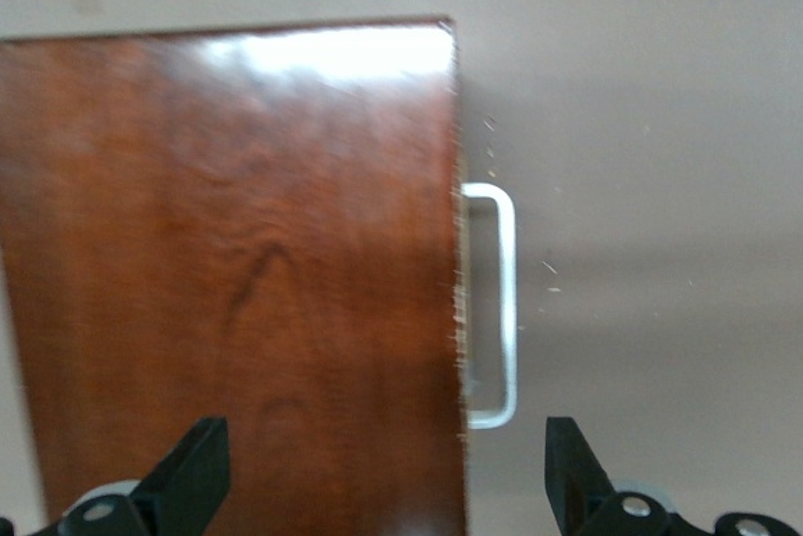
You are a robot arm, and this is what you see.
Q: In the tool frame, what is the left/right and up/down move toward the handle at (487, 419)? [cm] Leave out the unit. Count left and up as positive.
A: -7, -15
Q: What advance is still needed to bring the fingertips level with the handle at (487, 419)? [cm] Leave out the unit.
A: 35
